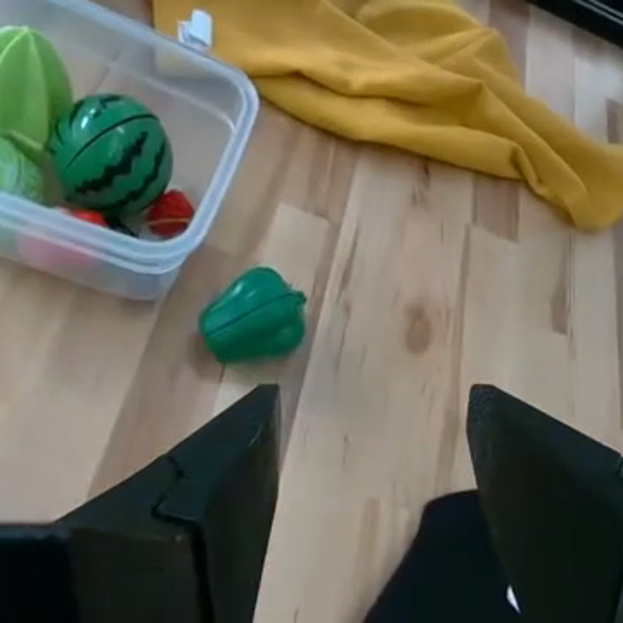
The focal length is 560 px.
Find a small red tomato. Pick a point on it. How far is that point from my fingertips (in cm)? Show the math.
Where the fingertips would meet: pixel (386, 415), depth: about 11.0 cm
Small red tomato: pixel (170, 213), depth: about 31.6 cm
Ahead = object depth - fingertip depth = 31.6 - 11.0 = 20.6 cm
Right of the fingertips: about -10.3 cm
Down from the fingertips: about -7.8 cm
Distance = sqrt(ahead^2 + right^2 + down^2) = sqrt(20.6^2 + (-10.3)^2 + (-7.8)^2) = 24.3 cm
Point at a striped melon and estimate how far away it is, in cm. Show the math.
Location: (109, 147)
Edges: (82, 99), (139, 213)
Span in the image = sqrt((139 - 82)^2 + (213 - 99)^2) = 127 px
Actual span: about 6.2 cm
Distance = focal length * actual span / span in the image = 560 * 6.2 / 127 = 27.3 cm
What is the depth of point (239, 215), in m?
0.35
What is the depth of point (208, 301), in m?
0.32
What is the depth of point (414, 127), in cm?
39.9
